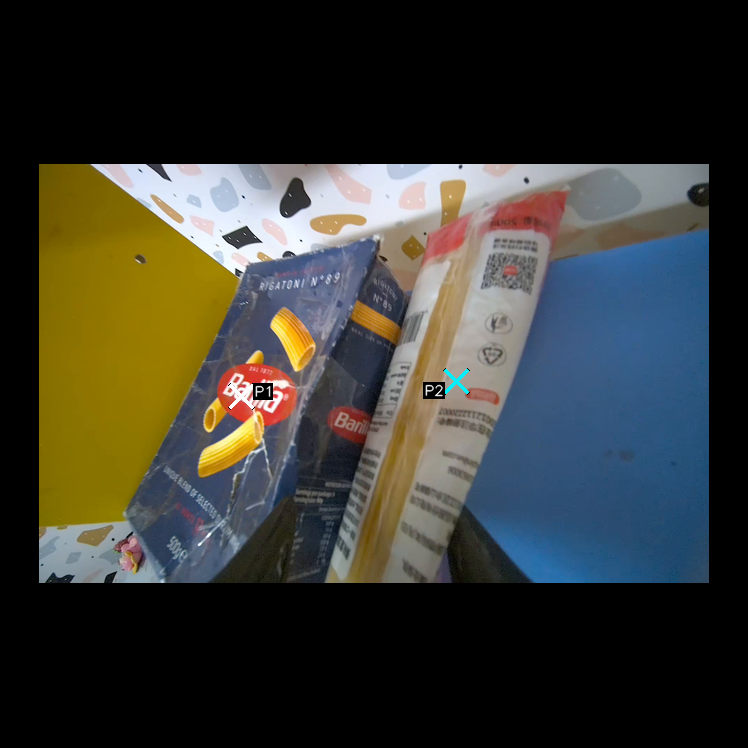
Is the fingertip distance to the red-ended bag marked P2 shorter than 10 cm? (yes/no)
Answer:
Yes.
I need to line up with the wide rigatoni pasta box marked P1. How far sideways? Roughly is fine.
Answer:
8 cm to the left, more or less.
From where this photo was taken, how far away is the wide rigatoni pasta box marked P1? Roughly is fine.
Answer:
15 cm from the camera.
